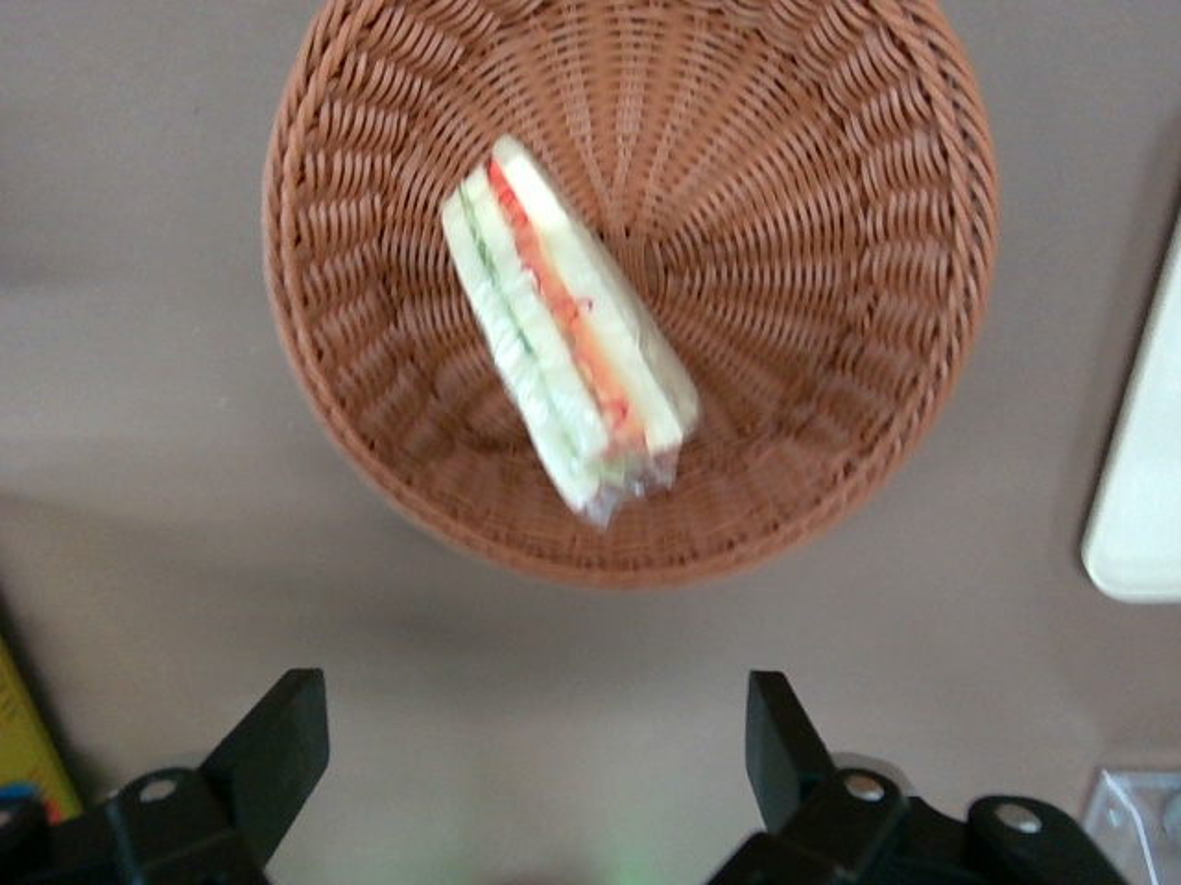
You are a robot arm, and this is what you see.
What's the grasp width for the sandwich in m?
0.057 meters.
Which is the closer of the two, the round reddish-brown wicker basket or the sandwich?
The sandwich.
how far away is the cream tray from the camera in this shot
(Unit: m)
0.381 meters.
